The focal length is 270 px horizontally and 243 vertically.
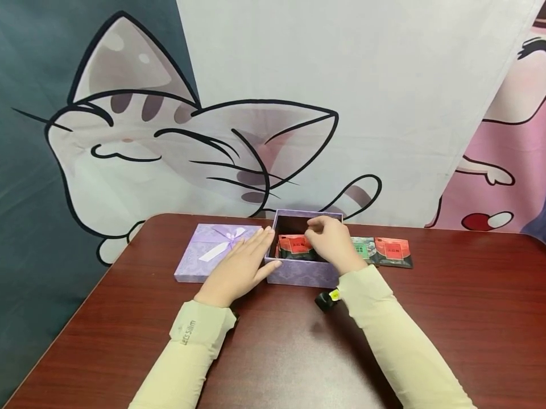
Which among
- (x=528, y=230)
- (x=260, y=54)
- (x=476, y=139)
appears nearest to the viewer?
(x=260, y=54)

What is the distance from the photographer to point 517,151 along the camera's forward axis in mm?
464

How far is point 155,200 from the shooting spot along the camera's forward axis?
67.2 cm

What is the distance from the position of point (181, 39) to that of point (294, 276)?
0.47 m

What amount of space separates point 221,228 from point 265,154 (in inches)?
8.60

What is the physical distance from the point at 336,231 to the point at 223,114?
0.31m

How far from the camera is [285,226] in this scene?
1.977ft

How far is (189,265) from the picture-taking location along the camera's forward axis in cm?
55.5

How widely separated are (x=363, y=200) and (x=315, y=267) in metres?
0.22

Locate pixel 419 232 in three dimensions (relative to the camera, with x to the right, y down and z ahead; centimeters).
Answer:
(37.6, 8.0, 63.9)

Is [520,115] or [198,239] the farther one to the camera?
[198,239]

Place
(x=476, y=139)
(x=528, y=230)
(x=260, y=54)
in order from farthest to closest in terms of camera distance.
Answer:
(x=528, y=230), (x=476, y=139), (x=260, y=54)

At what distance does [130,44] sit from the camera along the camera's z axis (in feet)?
1.47

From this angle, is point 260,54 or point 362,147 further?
point 362,147

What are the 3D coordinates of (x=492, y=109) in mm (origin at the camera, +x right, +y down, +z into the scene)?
(380, -183, 415)

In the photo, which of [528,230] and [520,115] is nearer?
[520,115]

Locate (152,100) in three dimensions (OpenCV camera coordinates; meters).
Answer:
(-0.215, -0.210, 0.514)

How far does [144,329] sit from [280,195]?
38.2 centimetres

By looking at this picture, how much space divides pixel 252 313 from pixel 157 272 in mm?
232

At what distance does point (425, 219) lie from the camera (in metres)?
0.62

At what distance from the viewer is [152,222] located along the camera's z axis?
28.36 inches

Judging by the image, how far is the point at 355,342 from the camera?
0.43 meters

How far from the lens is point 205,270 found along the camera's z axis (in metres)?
0.55
